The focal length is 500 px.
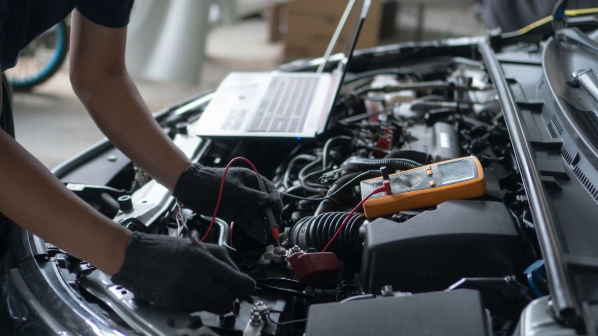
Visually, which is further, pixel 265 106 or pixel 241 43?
pixel 241 43

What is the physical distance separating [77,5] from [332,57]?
1070 millimetres

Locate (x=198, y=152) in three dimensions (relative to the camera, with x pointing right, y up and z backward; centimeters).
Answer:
(-25, 4, -126)

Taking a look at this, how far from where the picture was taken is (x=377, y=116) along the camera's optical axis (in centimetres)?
146

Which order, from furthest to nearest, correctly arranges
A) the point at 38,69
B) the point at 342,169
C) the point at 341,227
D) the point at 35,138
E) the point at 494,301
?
the point at 38,69
the point at 35,138
the point at 342,169
the point at 341,227
the point at 494,301

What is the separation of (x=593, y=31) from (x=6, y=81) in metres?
1.54

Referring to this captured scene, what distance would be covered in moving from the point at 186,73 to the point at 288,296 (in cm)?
290

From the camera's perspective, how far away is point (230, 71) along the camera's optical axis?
4.22 meters

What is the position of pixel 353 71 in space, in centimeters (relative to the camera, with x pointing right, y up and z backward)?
(21, 37, -194)

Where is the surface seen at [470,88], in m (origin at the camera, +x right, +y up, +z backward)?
(0.52, 0.24, -1.52)

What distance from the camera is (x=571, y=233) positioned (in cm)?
73

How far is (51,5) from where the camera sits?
910 mm

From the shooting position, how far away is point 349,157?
123cm

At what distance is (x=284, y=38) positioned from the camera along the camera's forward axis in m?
4.45

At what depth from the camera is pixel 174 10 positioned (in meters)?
3.47

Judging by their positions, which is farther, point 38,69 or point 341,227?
point 38,69

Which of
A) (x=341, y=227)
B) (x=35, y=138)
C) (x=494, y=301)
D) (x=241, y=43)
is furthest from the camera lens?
(x=241, y=43)

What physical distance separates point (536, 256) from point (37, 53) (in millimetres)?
3593

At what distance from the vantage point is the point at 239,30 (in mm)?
5438

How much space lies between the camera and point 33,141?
2.97 meters

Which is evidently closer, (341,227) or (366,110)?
(341,227)

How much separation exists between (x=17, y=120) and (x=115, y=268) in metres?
2.90

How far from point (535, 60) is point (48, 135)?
2735 mm
